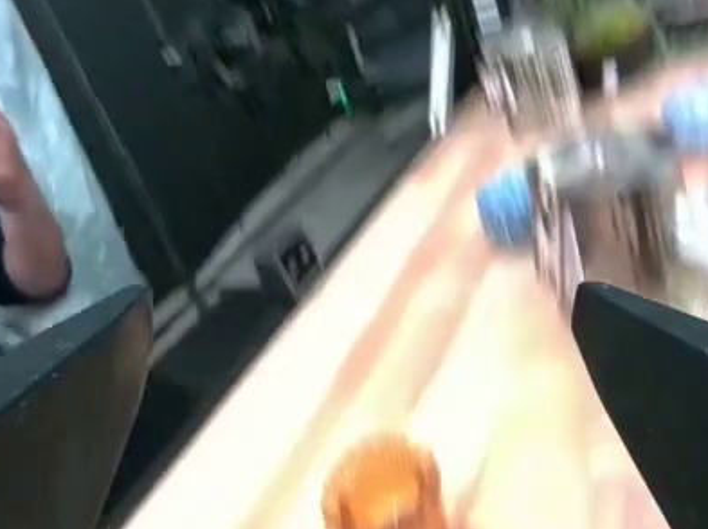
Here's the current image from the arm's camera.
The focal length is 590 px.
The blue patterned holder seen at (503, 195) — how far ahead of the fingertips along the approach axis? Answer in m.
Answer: 0.319 m
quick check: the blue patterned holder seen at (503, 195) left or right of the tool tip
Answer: Right
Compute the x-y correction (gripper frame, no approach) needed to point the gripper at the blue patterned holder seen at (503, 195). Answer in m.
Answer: 0.123 m to the right / 0.082 m down
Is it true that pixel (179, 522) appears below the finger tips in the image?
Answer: Yes
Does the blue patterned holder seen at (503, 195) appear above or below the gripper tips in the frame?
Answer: Above
